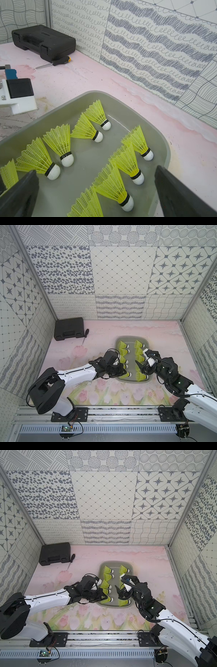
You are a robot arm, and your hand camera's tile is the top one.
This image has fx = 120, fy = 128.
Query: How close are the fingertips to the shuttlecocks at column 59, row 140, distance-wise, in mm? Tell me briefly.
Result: 182 millimetres.
